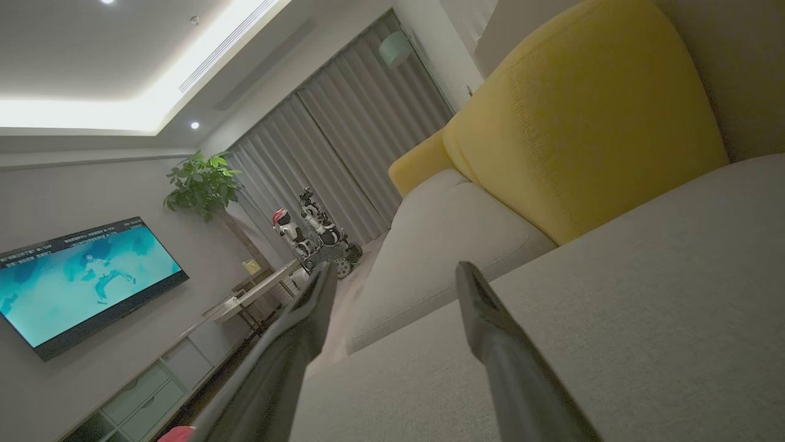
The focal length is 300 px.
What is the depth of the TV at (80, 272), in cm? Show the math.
Actual span ≈ 71.6 cm
Edges: (60, 237), (110, 323)
Span in the image = √((110 − 60)² + (323 − 237)²) = 99 px
Distance = focal length × actual span ÷ span in the image = 300 × 71.6 ÷ 99 = 217.0 cm
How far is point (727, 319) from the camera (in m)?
0.221
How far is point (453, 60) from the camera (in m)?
2.042
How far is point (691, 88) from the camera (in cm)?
46.4
